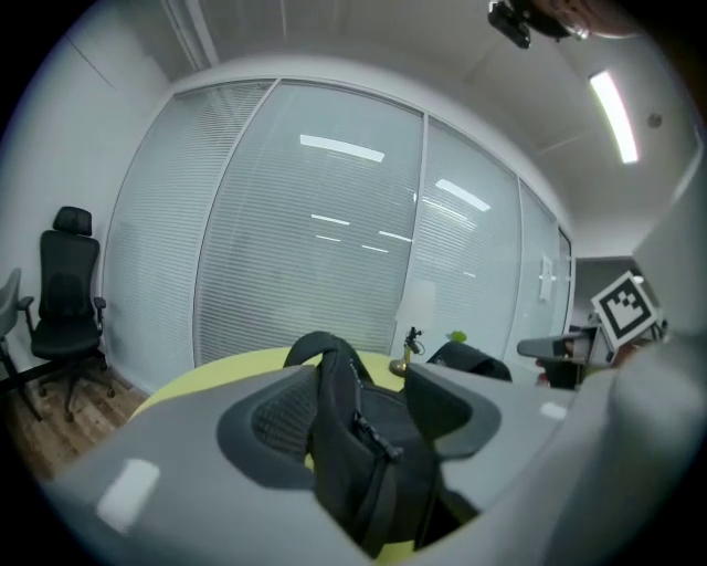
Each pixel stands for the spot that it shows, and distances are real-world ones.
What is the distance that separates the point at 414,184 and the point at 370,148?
34.1cm

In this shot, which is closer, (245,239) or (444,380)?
(444,380)

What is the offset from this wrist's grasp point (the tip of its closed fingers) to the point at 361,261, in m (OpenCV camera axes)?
(0.024, -0.161, 0.730)

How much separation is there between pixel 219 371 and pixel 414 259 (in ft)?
3.267

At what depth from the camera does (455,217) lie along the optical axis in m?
0.954

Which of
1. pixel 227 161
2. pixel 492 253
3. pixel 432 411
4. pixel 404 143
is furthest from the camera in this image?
pixel 492 253

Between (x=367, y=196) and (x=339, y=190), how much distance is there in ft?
0.494

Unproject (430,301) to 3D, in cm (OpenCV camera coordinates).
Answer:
(28.5, 7.1, 60.3)

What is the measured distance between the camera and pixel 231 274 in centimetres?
70.8

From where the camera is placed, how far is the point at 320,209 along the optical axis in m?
0.793

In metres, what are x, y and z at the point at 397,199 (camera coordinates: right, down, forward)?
(0.235, -0.471, 0.872)

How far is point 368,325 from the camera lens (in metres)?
0.850

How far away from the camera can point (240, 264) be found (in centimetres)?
71.7

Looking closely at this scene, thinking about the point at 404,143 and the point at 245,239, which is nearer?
the point at 245,239

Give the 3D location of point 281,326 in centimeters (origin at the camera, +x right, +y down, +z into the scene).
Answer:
(-36.5, 21.6, 76.3)

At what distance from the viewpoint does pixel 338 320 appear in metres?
0.820

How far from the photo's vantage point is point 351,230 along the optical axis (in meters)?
0.827

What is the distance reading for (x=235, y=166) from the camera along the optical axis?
0.686 meters

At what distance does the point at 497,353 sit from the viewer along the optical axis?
3.558 ft

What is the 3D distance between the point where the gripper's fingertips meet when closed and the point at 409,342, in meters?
0.584

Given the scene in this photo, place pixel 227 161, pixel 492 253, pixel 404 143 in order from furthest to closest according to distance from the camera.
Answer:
pixel 492 253 > pixel 404 143 > pixel 227 161

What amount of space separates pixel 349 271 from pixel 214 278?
68.9 centimetres

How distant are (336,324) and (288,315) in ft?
0.782

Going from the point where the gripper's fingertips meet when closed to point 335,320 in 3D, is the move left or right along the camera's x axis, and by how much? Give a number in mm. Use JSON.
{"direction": "left", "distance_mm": 109}

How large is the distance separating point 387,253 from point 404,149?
0.713 meters

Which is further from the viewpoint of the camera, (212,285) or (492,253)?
(492,253)

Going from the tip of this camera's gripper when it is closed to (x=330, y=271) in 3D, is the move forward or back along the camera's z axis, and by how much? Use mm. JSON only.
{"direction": "forward", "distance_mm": 699}
